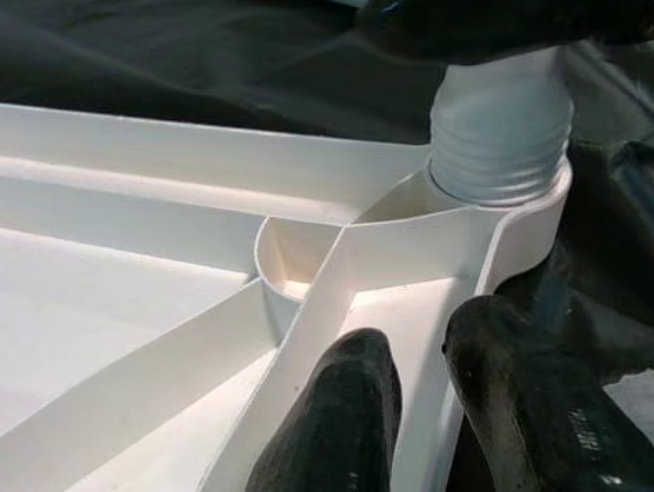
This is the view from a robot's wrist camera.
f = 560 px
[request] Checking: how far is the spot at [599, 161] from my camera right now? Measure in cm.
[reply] 23.3 cm.
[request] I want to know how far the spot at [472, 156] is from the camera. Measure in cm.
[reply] 17.7 cm.
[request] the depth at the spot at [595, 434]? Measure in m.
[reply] 0.059 m.
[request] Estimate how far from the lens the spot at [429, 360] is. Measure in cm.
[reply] 17.0 cm.
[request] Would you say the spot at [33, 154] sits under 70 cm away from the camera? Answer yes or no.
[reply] Yes.
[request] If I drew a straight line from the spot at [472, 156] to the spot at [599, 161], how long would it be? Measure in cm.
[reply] 9.1 cm.
